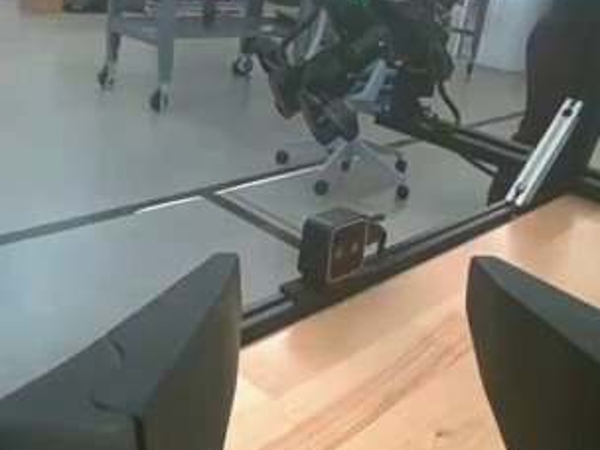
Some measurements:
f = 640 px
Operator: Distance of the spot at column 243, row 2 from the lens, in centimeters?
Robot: 357.8 cm
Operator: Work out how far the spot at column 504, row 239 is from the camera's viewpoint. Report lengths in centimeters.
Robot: 60.6 cm
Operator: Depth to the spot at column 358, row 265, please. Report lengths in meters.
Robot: 0.499 m
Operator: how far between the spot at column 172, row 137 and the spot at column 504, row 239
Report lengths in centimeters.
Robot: 257.0 cm
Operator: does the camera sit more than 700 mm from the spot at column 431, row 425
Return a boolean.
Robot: False
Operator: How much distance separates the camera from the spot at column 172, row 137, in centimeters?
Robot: 301.1 cm
